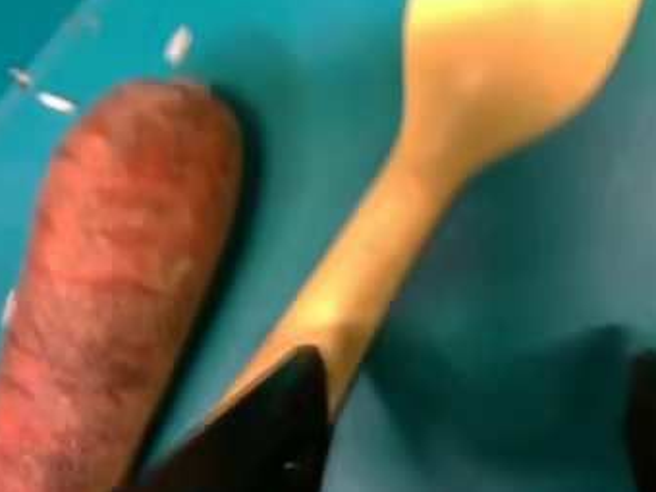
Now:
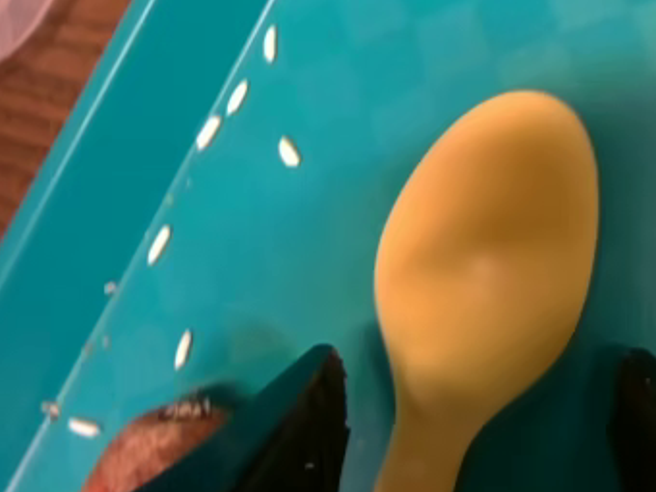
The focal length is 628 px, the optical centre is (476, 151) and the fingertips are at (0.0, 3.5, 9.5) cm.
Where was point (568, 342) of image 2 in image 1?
[577, 110]
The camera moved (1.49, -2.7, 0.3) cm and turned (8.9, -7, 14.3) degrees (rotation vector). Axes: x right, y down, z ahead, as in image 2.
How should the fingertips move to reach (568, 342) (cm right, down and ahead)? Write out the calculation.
In image 1: (577, 110)
Lens distortion: small
Corrected for the turn = (577, 110) rotated by (-8.9, 7, -14.3) degrees = (655, 173)
Disparity in y = 173 - 342 = -169 px
Pixels from centre = 173 - 151 = 22 px
Depth = (focal length * move down - pixels from centre * move ahead) / disparity = (628 * (-2.7) - 22 * 0.3) / (-169) = (-1695.6 - 6.6) / (-169) = -1702.2 / (-169) = 10.1 cm
Right of the camera = (x - centre x) * depth / focal length = (568 - 476) * 10.1 / 628 = 1.5 cm
Down from the camera = (y - centre y) * depth / focal length = (342 - 151) * 10.1 / 628 = 3.1 cm
From the fingertips = (right, down, depth) - fingertips = (1.5, 3.1, 10.1) - (0.0, 3.5, 9.5) = (1.5, -0.4, 0.6) cm
Would closing now pinch that exact spot? maybe
